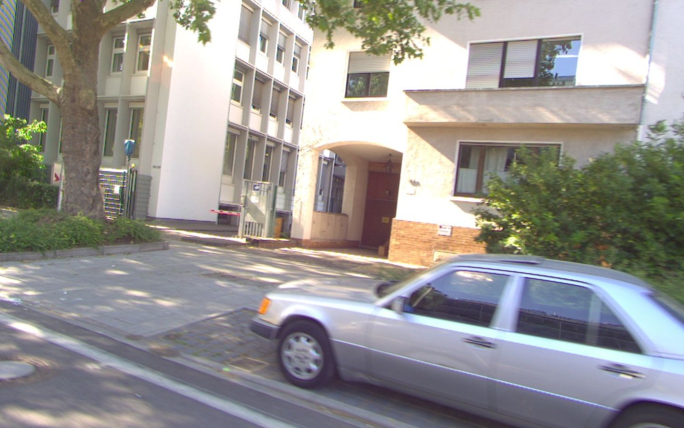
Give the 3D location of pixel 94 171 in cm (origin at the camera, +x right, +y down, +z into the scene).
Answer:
(-589, -96, 1116)

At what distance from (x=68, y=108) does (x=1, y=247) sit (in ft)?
12.0

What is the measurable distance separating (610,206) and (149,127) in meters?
19.2

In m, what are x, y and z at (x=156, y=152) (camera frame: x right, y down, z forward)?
(-8.74, -2.79, 22.15)

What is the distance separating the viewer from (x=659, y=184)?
9379 millimetres

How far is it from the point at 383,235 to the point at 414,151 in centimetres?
751

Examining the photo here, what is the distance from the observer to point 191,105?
76.4 ft

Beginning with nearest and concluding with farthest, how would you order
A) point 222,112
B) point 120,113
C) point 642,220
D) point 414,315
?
1. point 414,315
2. point 642,220
3. point 120,113
4. point 222,112

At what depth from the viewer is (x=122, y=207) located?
21.0 m

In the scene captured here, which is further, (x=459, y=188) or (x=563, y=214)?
(x=459, y=188)

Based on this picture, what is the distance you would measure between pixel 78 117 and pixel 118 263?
3.64 m

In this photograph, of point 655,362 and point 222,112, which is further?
point 222,112

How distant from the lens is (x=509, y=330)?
12.4 ft

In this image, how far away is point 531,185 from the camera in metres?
11.3

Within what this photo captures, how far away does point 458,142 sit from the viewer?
15.5 m

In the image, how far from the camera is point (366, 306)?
422 cm

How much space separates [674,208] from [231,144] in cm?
2281

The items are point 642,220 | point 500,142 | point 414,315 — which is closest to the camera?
point 414,315

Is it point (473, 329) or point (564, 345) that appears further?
point (473, 329)

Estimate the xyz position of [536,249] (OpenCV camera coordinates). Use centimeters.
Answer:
(415, 74, 1035)

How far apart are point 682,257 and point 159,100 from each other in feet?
67.8

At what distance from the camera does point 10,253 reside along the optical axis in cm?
869

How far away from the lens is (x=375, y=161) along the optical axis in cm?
2301
